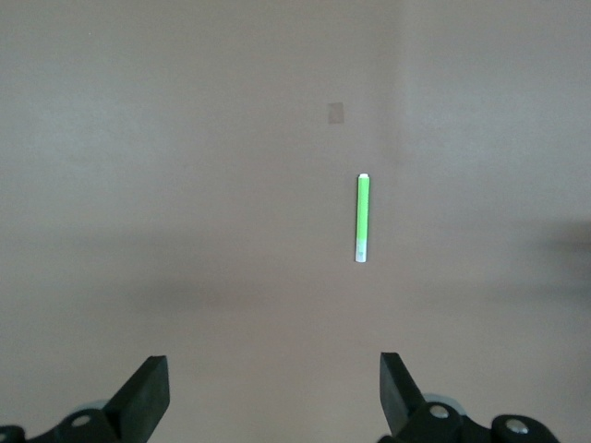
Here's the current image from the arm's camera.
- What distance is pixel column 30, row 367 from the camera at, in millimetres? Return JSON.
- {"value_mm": 581}
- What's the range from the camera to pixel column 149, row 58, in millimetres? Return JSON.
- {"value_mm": 515}
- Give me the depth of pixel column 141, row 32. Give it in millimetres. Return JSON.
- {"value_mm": 510}
